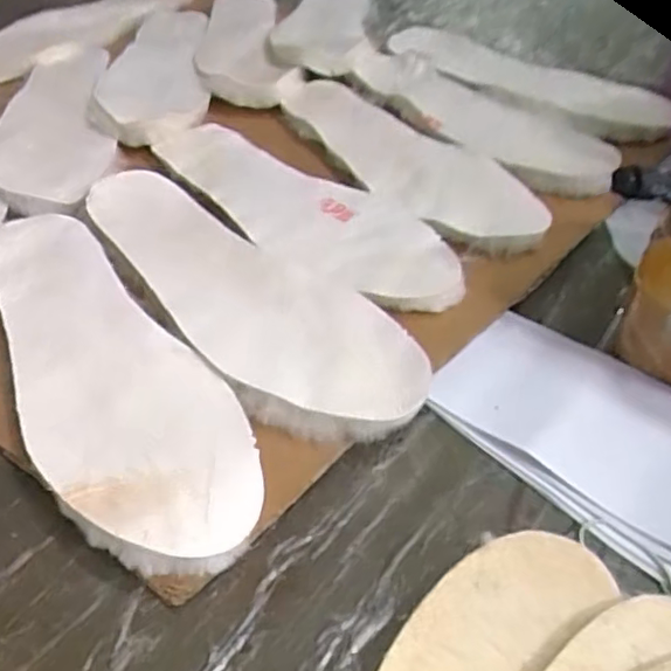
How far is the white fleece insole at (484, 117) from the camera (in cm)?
58.7
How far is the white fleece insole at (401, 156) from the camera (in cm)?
53.7
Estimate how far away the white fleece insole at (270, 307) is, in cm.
42.1
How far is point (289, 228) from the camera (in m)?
0.482
